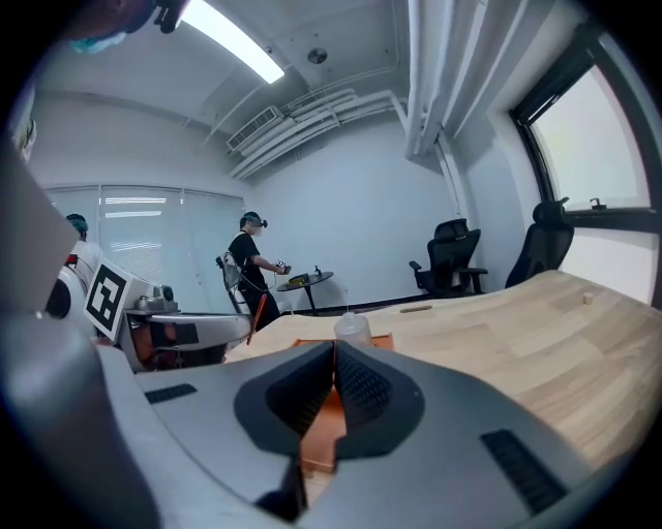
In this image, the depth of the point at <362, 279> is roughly 2.22 meters.
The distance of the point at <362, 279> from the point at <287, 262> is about 1.27 meters.
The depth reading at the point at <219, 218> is 2.02 meters.
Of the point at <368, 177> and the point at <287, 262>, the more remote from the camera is the point at <287, 262>.
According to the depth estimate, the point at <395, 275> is 2.05 meters from the camera.
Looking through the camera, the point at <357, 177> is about 2.01 meters away.
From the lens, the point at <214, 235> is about 1.93 meters away.
